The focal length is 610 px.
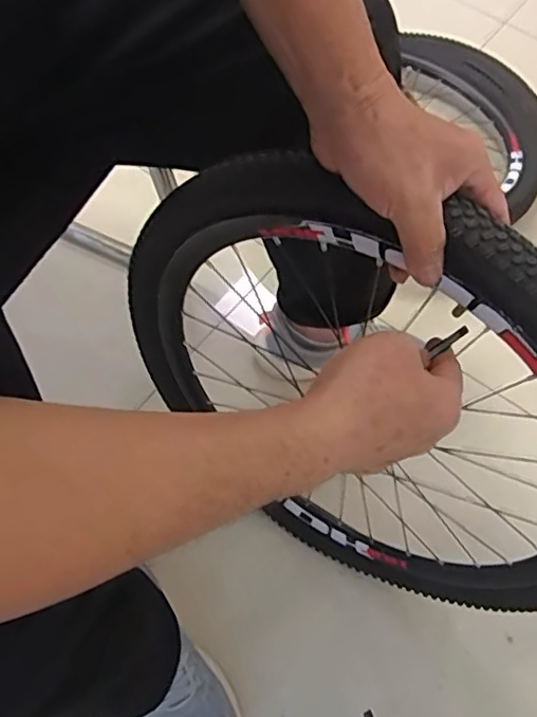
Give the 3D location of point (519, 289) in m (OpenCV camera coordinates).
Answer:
(0.154, -0.042, 0.367)

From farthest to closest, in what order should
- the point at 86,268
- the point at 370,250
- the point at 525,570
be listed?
the point at 86,268 → the point at 525,570 → the point at 370,250

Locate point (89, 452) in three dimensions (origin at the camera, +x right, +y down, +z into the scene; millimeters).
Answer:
(-73, 39, 255)

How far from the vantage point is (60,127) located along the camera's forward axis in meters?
0.488

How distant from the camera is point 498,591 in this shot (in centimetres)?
60.4

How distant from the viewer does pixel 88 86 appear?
495 mm

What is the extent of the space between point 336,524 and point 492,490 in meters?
0.255

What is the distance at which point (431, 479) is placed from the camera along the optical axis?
22.78 inches

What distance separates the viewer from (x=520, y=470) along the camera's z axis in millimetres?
490

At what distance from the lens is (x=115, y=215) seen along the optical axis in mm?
992

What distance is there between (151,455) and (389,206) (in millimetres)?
205

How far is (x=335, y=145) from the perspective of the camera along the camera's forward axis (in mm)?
373

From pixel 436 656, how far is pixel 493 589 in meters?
0.167

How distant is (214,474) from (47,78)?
34.6 cm

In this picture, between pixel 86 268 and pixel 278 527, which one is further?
pixel 86 268

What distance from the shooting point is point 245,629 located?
2.378 feet

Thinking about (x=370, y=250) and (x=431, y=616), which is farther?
(x=431, y=616)

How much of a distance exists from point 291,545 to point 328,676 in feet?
0.528

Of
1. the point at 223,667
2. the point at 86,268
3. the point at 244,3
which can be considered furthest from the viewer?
the point at 86,268

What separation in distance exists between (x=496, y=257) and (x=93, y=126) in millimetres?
332

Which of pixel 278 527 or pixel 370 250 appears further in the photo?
pixel 278 527

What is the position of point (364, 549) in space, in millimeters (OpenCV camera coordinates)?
(117, 233, 723)

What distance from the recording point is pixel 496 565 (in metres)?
0.595
